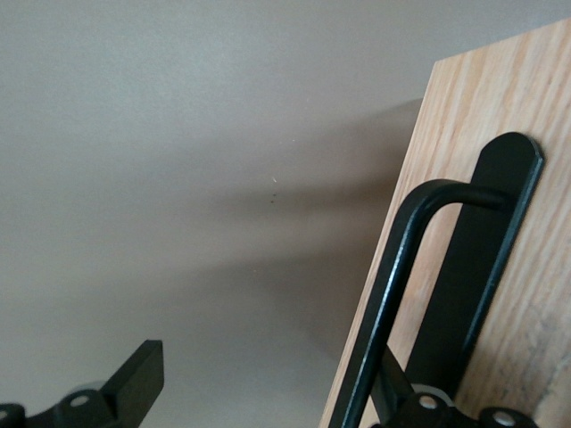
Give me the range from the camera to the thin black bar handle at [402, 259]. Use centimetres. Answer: Around 11.9 centimetres.
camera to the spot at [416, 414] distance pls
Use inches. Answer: 3.8 inches, roughly.
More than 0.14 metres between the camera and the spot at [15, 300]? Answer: yes
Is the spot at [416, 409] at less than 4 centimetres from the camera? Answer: no
